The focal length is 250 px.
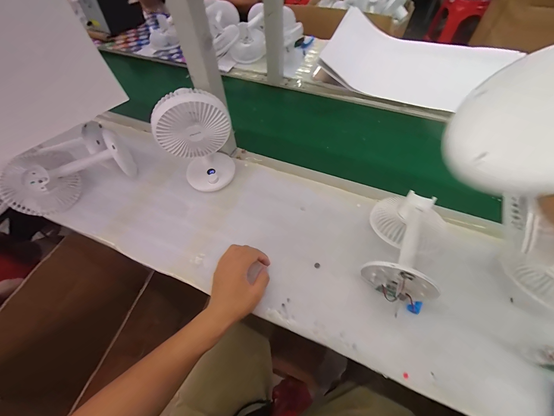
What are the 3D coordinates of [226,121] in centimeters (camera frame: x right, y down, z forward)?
(-9.0, -15.3, 44.2)

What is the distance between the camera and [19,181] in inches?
21.28

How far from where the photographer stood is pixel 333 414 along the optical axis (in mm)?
502

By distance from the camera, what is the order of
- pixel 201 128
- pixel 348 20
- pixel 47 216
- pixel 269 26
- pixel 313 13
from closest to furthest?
pixel 201 128
pixel 47 216
pixel 269 26
pixel 348 20
pixel 313 13

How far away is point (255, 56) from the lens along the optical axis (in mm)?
875

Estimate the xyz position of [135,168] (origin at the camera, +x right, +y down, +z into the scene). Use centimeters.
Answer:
(-34.2, -9.5, 60.2)

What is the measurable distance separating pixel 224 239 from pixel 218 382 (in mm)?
295

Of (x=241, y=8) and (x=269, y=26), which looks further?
(x=241, y=8)

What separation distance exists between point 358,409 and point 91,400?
1.516ft

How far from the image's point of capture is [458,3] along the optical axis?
1890mm

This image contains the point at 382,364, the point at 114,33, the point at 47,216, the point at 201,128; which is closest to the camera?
the point at 382,364

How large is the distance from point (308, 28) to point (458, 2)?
1503mm

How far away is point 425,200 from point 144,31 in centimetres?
125.4

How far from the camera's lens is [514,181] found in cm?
16.1

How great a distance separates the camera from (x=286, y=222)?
51.4 centimetres

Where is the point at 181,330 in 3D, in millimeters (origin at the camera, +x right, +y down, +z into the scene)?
(-145, 187, 379)

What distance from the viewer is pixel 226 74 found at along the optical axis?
0.853 m

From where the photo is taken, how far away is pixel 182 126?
0.417 metres

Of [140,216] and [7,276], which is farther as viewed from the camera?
[7,276]

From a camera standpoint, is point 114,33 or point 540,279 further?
point 114,33

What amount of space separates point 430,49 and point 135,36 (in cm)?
111.8

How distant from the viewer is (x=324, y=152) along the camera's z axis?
704 mm

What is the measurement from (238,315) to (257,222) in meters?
0.193
